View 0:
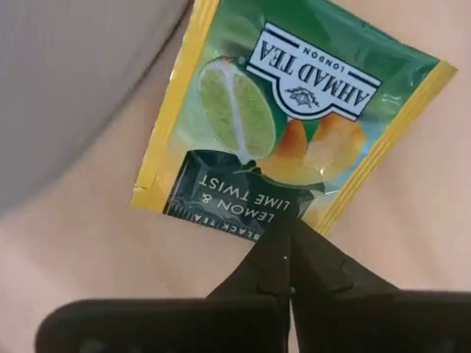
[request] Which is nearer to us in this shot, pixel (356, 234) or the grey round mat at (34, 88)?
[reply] Going with the grey round mat at (34, 88).
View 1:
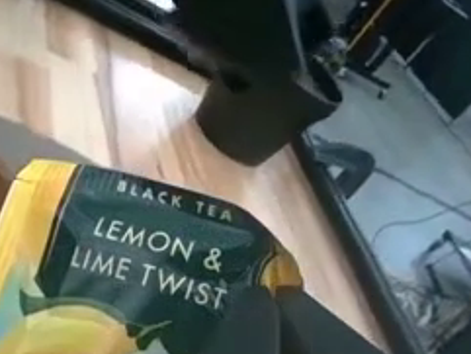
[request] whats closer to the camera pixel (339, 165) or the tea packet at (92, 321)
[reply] Should be the tea packet at (92, 321).
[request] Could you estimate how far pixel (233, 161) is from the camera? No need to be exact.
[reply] Roughly 59 cm.
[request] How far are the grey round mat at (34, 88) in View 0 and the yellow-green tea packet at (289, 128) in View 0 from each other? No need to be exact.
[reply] That's roughly 6 cm.
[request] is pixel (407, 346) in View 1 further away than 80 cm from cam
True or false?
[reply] false
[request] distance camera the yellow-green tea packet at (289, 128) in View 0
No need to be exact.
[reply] That's 8 cm.
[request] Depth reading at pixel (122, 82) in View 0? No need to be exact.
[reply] The depth is 8 cm.
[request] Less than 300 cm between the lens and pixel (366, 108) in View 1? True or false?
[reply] false
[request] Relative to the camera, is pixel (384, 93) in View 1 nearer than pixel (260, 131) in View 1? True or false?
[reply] false
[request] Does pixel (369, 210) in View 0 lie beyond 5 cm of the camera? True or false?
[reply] true
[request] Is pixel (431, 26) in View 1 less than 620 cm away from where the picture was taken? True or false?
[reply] true
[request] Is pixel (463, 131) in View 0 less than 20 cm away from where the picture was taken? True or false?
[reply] true
